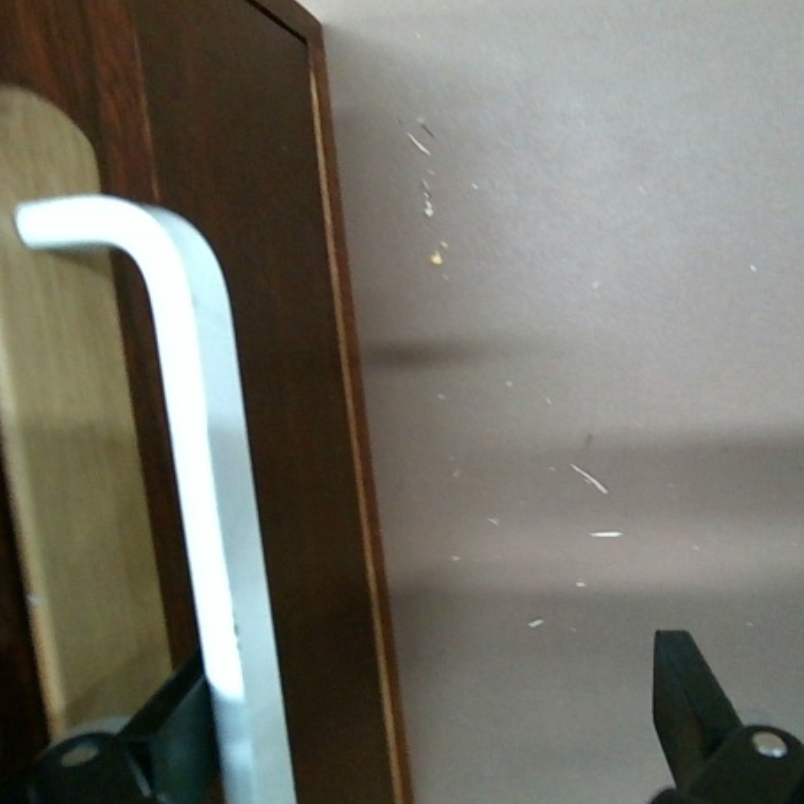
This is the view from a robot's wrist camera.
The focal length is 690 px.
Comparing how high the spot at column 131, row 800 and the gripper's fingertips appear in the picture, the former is lower.
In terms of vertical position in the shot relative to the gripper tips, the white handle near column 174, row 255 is further up.
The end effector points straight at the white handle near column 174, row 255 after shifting 4.7 centimetres left and 9.0 centimetres up.
